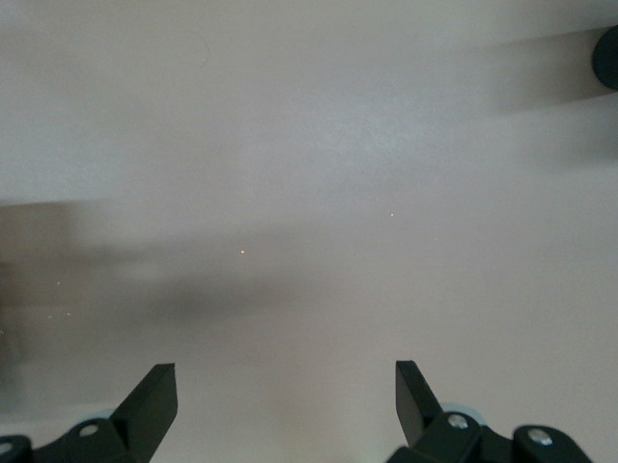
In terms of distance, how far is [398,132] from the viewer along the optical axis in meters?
0.57

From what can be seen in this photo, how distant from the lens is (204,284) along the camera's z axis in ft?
2.02

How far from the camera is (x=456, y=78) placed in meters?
0.56

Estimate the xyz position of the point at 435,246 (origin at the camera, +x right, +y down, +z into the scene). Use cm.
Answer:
(20.0, 2.2, 59.9)

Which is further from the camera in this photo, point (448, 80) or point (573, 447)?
point (448, 80)

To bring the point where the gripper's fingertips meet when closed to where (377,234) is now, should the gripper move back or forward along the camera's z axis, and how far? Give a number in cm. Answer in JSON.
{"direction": "forward", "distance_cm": 43.4}

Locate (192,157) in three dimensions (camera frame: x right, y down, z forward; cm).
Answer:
(-18.7, -11.8, 58.6)

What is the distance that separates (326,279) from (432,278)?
0.17 metres

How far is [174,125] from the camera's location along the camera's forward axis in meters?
0.58

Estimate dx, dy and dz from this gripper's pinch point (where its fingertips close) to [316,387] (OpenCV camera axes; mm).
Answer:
(19, 204, 474)

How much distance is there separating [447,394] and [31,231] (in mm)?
747

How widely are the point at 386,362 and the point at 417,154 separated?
0.34 metres

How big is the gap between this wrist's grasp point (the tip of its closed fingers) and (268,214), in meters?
0.45

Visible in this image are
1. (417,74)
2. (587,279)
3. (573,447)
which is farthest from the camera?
(587,279)

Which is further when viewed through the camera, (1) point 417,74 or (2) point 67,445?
(1) point 417,74

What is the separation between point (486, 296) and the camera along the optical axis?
61.0cm

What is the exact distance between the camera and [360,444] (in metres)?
0.65

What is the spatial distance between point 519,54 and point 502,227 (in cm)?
26.1

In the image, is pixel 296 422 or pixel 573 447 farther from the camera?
pixel 296 422

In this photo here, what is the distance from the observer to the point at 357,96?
22.35 inches

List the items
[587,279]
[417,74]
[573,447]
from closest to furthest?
[573,447]
[417,74]
[587,279]

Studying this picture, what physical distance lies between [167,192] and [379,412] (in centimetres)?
51.3

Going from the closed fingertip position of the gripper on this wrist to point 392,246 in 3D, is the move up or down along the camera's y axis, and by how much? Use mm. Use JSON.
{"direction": "up", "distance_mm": 38}

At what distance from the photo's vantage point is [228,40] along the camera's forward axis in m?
0.56

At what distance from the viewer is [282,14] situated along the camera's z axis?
55.2cm

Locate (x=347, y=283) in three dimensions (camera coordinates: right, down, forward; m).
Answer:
(0.058, 0.082, 0.610)

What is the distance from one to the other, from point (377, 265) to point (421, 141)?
207 millimetres
